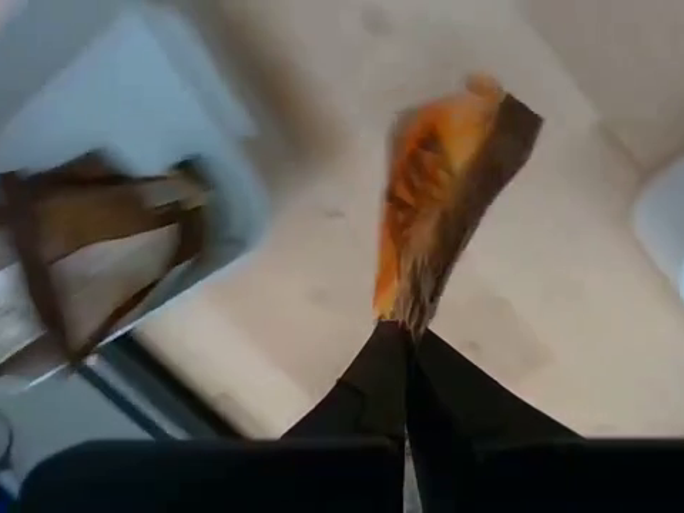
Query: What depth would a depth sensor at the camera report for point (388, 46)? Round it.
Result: 9 inches.
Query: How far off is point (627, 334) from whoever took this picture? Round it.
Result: 10 inches.
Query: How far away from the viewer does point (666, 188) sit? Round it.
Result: 8 inches.
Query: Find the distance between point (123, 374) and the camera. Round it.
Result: 12 inches.
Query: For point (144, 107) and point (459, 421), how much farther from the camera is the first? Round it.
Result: 8 inches.
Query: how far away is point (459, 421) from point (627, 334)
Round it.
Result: 9 inches.
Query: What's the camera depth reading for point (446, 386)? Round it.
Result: 3 inches.
